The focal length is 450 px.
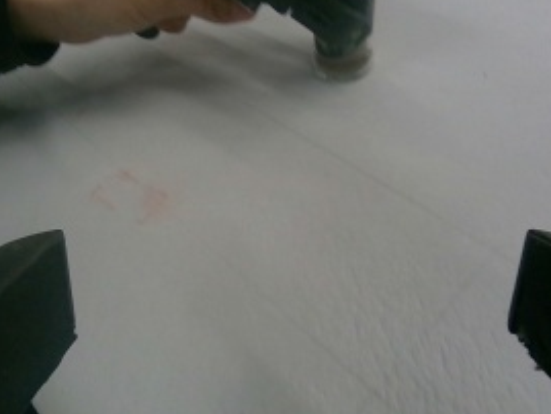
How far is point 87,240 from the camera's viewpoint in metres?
0.246

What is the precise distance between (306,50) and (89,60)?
6.87 inches

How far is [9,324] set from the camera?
0.066m

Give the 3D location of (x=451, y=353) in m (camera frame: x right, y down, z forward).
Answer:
(0.075, 0.063, 0.193)

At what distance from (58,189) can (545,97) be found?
1.005ft

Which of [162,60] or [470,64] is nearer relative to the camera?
[470,64]

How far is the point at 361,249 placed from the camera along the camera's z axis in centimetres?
22.8

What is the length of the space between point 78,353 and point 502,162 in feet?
0.801

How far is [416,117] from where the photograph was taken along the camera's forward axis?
0.922 ft

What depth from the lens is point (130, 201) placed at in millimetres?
260

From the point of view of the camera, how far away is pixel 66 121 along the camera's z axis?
0.311 metres

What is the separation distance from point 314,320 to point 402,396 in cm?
4.8

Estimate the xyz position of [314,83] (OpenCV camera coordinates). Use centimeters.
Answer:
(2.6, -8.5, 31.1)

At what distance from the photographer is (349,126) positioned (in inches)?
11.11

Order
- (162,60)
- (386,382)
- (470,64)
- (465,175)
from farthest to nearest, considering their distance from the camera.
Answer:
1. (162,60)
2. (470,64)
3. (465,175)
4. (386,382)

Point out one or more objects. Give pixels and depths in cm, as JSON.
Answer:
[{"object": "faint pink stain", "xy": [138, 195], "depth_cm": 26.2}, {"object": "jar", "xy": [343, 44], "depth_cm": 27.9}]

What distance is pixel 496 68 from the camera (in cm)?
30.2

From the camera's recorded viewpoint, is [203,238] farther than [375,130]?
No
